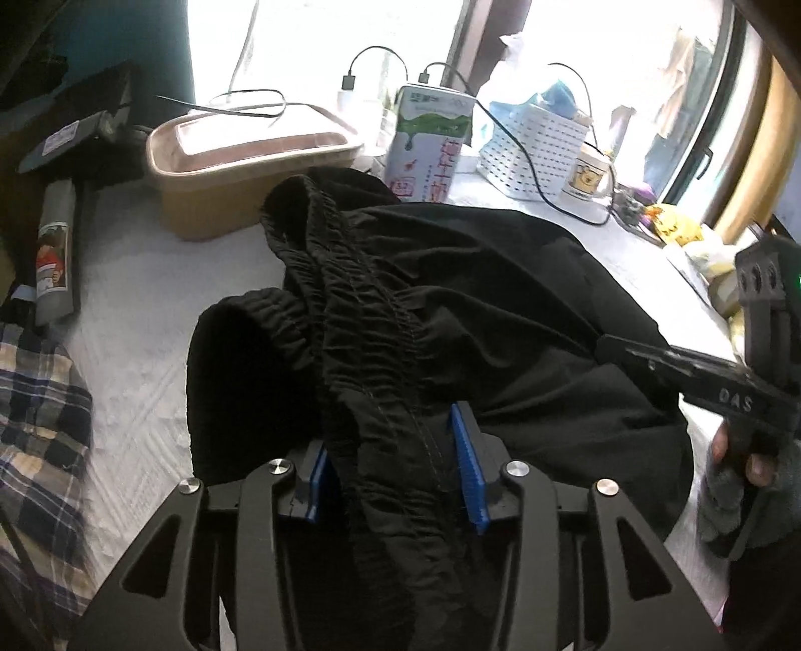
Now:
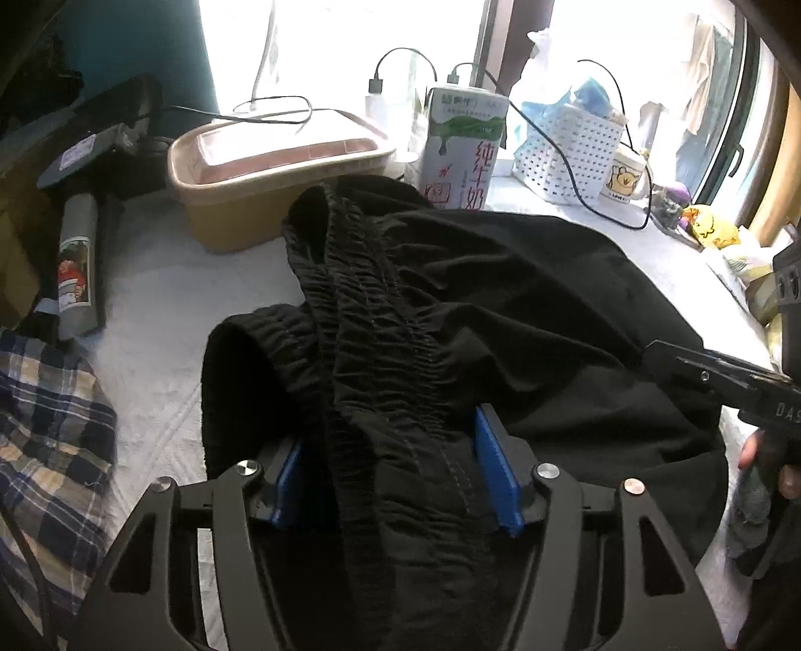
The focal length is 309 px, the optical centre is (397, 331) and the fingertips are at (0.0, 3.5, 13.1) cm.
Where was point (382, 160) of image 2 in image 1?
[351, 153]
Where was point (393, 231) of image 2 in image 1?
[365, 224]
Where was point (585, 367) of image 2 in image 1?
[551, 349]
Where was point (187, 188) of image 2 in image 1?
[166, 176]
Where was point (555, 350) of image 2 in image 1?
[525, 331]
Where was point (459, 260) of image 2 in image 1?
[430, 251]
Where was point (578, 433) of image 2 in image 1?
[548, 406]
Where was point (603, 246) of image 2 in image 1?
[563, 239]
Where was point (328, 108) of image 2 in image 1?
[301, 103]
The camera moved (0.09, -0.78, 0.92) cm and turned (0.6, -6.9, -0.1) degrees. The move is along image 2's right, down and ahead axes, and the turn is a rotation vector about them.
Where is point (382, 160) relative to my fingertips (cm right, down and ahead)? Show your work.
Match in image 1: (351, 153)
Lens distortion: too large to triangulate
Depth by eye ≈ 19.2 cm
Right of the camera ≈ -1.1 cm
Down from the camera ≈ -12.0 cm
Offset = (right, down, depth) − fingertips = (-1.1, -12.0, 19.2) − (0.0, 3.5, 13.1) = (-1.1, -15.5, 6.1) cm
Would the fingertips close on that exact spot? no
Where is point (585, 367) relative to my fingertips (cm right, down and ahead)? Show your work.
Match in image 1: (551, 349)
Lens distortion: too large to triangulate
Depth by eye ≈ 13.4 cm
Right of the camera ≈ 9.5 cm
Down from the camera ≈ 1.8 cm
Offset = (right, down, depth) − fingertips = (9.5, 1.8, 13.4) − (0.0, 3.5, 13.1) = (9.5, -1.7, 0.3) cm
Would the fingertips close on that exact spot? no
